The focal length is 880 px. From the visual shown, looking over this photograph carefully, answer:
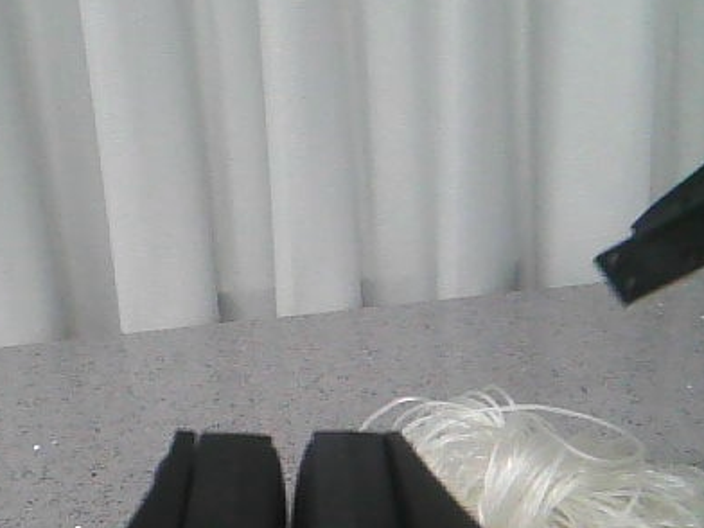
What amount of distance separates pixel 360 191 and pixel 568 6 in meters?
0.216

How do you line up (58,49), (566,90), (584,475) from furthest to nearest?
(566,90)
(58,49)
(584,475)

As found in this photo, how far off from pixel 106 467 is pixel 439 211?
350 millimetres

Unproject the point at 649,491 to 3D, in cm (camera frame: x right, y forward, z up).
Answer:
(11.2, 34.2, -8.6)

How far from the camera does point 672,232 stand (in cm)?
31.3

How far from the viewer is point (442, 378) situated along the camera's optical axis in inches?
23.94

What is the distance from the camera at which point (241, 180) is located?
730mm

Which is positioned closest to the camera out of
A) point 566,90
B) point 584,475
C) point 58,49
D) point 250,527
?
point 250,527

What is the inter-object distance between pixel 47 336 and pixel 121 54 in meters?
0.244

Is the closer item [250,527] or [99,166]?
[250,527]

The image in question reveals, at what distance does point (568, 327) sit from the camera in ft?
2.211

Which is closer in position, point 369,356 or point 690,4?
point 369,356

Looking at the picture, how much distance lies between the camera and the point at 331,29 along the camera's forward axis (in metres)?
0.693

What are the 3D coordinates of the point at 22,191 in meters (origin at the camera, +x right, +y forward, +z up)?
(-0.266, 0.698, 0.059)

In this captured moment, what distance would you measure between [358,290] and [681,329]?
0.833ft

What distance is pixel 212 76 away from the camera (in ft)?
2.301

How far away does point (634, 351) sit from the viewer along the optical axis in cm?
62.9

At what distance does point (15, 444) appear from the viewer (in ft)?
1.818

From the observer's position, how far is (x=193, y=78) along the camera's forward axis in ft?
2.275

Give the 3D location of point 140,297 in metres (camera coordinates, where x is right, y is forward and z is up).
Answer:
(-0.176, 0.723, -0.028)

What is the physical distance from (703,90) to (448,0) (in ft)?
0.795

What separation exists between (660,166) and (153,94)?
0.424m

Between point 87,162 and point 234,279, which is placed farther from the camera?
point 234,279
